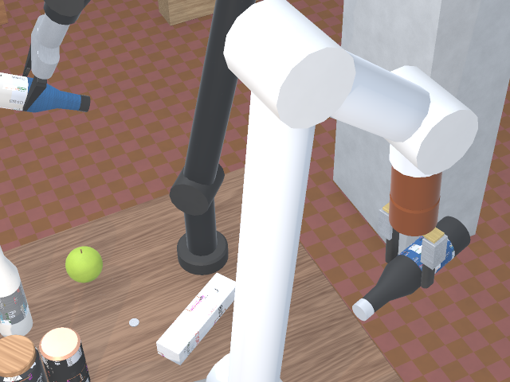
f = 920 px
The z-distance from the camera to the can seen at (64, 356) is 1.45 m.
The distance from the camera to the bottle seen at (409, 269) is 1.42 m.
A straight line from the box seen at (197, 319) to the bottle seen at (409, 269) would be 0.40 m long.
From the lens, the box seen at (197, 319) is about 1.61 m away.
